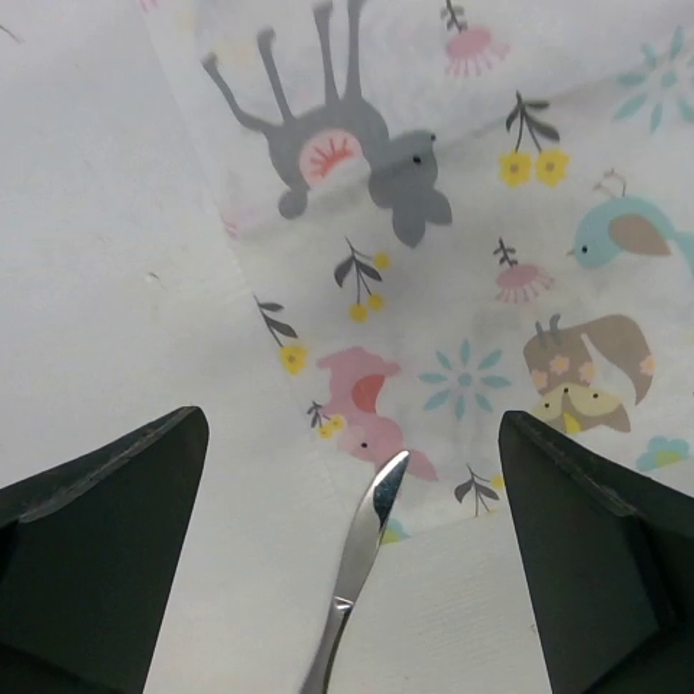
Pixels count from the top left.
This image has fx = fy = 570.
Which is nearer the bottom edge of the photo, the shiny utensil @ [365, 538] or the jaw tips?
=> The shiny utensil @ [365, 538].
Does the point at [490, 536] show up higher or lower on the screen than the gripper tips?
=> Lower.
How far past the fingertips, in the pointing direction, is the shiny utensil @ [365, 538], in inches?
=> Roughly 1.0 in.
